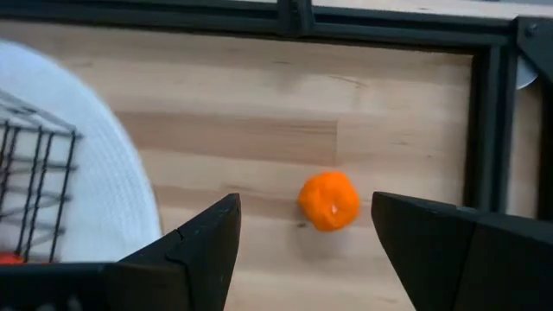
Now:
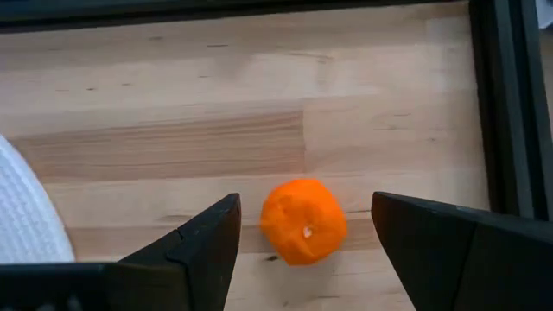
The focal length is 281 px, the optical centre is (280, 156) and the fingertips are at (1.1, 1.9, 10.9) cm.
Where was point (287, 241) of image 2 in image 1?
[319, 213]
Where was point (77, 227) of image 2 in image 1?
[160, 184]
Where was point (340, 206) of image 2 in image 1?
[358, 194]
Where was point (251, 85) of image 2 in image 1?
[301, 97]
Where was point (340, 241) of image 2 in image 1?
[353, 218]
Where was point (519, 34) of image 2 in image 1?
[502, 88]
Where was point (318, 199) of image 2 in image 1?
[344, 188]
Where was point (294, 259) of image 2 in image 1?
[322, 226]
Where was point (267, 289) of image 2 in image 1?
[296, 249]
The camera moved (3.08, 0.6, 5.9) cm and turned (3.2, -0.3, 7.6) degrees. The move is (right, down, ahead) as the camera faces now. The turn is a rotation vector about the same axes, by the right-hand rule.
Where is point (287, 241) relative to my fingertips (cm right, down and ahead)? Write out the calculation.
Match in image 1: (319, 213)
Lens distortion: small
Corrected for the turn = (319, 213) rotated by (-3.2, 0.3, -7.6) degrees = (329, 224)
Parallax in x = 329 - 287 = 42 px
Pixels from centre = 329 - 280 = 49 px
Depth = (focal length * move right - pixels from centre * move ahead) / parallax = (281 * 3.08 - 49 * 5.9) / 42 = (865.48 - 289.1) / 42 = 576.38 / 42 = 13.7 cm
Right of the camera = (x - centre x) * depth / focal length = (287 - 280) * 13.7 / 281 = 0.3 cm
Down from the camera = (y - centre y) * depth / focal length = (241 - 156) * 13.7 / 281 = 4.1 cm
Offset = (right, down, depth) - fingertips = (0.3, 4.1, 13.7) - (1.1, 1.9, 10.9) = (-0.8, 2.2, 2.8) cm
Between the fingers? no
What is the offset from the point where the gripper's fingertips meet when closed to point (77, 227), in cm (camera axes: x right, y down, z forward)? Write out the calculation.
Match in image 1: (160, 184)
Lens distortion: small
Corrected for the turn = (160, 184) rotated by (-3.2, 0.3, -7.6) degrees = (167, 216)
Parallax in x = 167 - 77 = 90 px
Pixels from centre = 167 - 280 = -113 px
Depth = (focal length * move right - pixels from centre * move ahead) / parallax = (281 * 3.08 - (-113) * 5.9) / 90 = (865.48 - (-666.7)) / 90 = 1532.18 / 90 = 17.0 cm
Right of the camera: about -12.5 cm
Down from the camera: about 4.4 cm
Offset = (right, down, depth) - fingertips = (-12.5, 4.4, 17.0) - (1.1, 1.9, 10.9) = (-13.6, 2.5, 6.1) cm
Between the fingers? no
